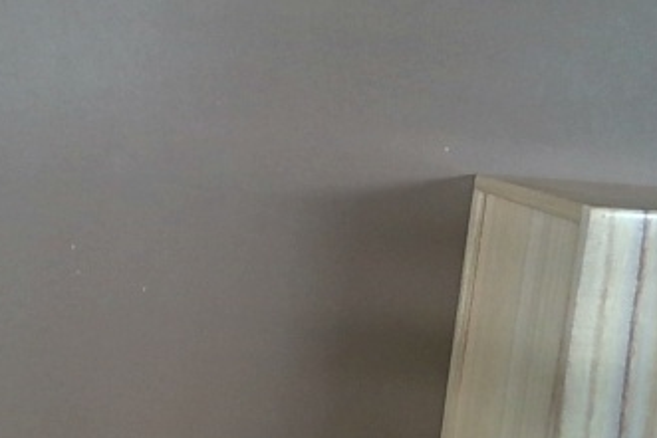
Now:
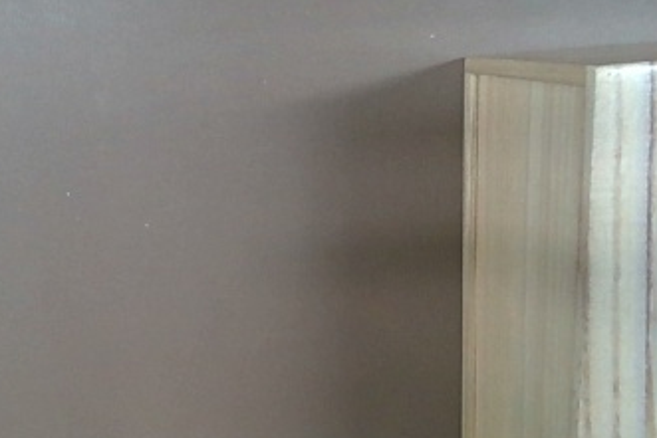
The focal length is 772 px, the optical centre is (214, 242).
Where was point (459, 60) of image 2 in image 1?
[470, 176]
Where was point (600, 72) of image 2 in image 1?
[595, 213]
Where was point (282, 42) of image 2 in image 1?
[302, 134]
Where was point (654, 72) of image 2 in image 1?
[647, 220]
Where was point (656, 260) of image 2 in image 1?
[630, 404]
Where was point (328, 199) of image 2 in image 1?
[325, 290]
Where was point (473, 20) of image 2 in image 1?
[488, 140]
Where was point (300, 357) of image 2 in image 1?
out of view
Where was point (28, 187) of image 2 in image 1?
[36, 234]
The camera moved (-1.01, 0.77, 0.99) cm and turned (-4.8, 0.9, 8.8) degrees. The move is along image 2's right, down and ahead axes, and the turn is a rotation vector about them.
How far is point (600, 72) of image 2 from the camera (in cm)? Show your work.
In image 1: (595, 213)
Lens distortion: small
With the camera's turn undone = (595, 213) rotated by (4.8, -0.9, -8.8) degrees = (570, 91)
Disparity in x = 570 - 600 = -30 px
Pixels from centre = 570 - 214 = 356 px
Depth = (focal length * move right - pixels from centre * move ahead) / disparity = (772 * (-1.01) - 356 * 0.99) / (-30) = (-779.72 - 352.44) / (-30) = -1132.16 / (-30) = 37.7 cm
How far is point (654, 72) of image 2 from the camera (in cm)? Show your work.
In image 1: (647, 220)
Lens distortion: small
With the camera's turn undone = (647, 220) rotated by (4.8, -0.9, -8.8) degrees = (622, 90)
Disparity in x = 622 - 654 = -32 px
Pixels from centre = 622 - 214 = 408 px
Depth = (focal length * move right - pixels from centre * move ahead) / disparity = (772 * (-1.01) - 408 * 0.99) / (-32) = (-779.72 - 403.92) / (-32) = -1183.64 / (-32) = 37.0 cm
